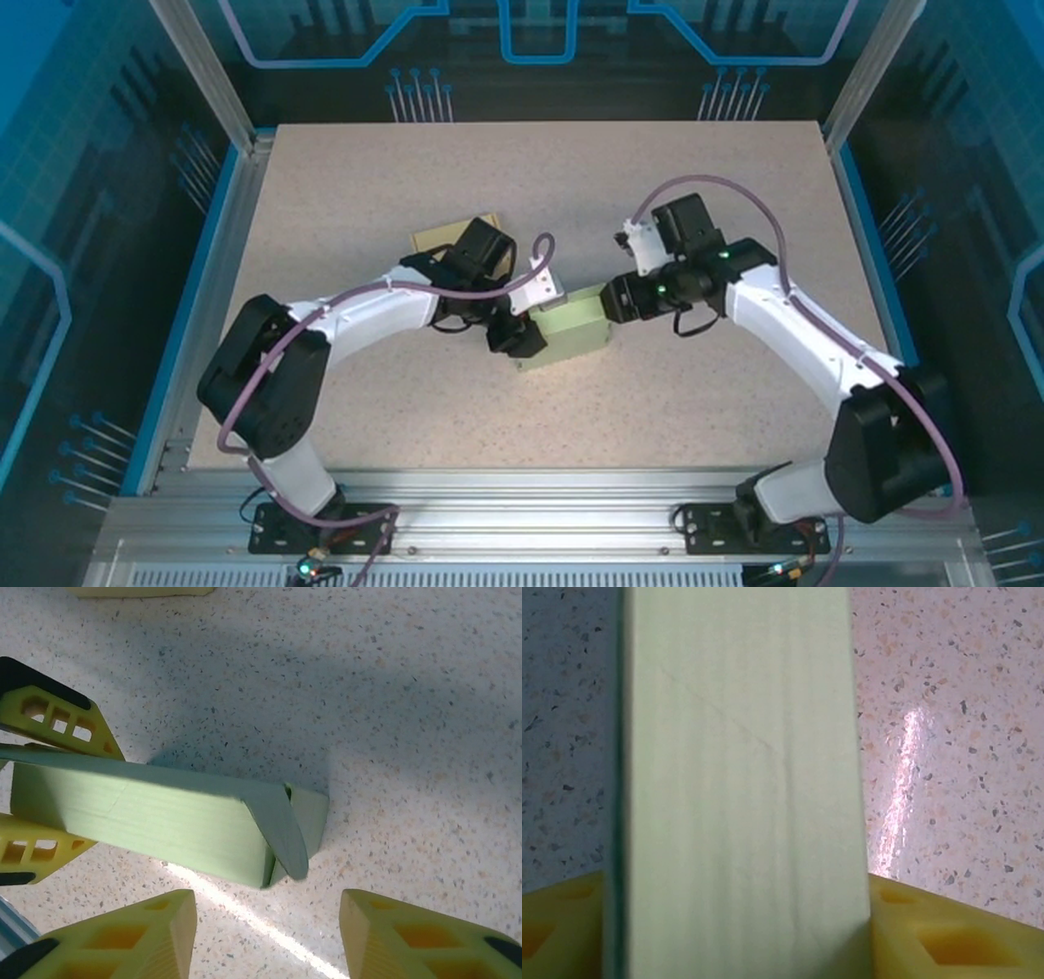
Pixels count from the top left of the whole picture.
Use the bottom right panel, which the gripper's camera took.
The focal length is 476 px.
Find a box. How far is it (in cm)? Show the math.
Location: (730, 722)
Endpoints: (623, 722), (856, 722)
Span in the image = 856 - 623 = 233 px
Physical span: about 3.6 cm
Depth = focal length * physical span / span in the image = 476 * 3.6 / 233 = 7.4 cm
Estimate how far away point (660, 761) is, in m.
0.067
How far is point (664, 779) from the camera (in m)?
0.066
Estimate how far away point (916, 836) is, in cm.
17.8
